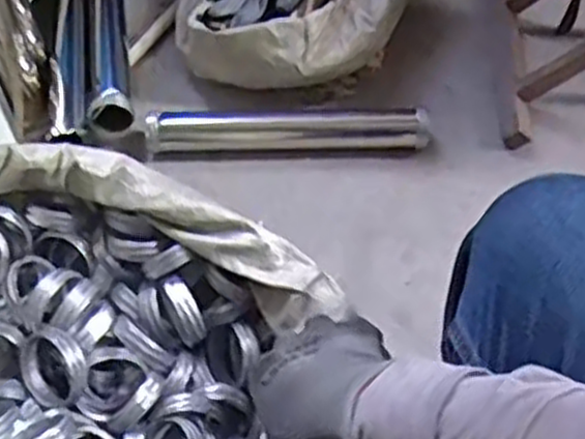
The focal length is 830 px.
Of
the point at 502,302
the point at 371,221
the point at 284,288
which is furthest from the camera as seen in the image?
the point at 371,221

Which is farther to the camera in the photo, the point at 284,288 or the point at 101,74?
the point at 101,74

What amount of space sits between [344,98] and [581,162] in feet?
1.076

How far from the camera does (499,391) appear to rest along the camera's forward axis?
41.3cm

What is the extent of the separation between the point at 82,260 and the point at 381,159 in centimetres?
50.8

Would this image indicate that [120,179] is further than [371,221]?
No

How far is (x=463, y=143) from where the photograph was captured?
3.654ft

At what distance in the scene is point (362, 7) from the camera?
111.3cm

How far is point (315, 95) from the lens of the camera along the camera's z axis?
1.152 m

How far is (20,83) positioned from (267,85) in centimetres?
31.7

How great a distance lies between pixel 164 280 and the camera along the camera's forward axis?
2.111ft

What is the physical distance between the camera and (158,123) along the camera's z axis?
1061 millimetres

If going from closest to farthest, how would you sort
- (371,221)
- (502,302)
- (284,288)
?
(502,302), (284,288), (371,221)

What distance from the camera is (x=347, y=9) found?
1.128 metres

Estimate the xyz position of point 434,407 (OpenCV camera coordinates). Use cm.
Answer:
(7.2, 9.5, 42.0)

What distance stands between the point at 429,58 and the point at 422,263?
1.108ft

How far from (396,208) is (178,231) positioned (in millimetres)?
474

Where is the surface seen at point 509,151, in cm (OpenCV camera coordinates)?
(28.9, -9.0, 110.0)

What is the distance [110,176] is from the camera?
2.051 feet

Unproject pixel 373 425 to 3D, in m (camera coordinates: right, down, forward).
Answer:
(0.042, 0.108, 0.435)

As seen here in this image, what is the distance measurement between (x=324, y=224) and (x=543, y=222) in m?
0.559

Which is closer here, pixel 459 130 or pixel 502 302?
pixel 502 302

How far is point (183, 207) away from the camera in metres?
0.626
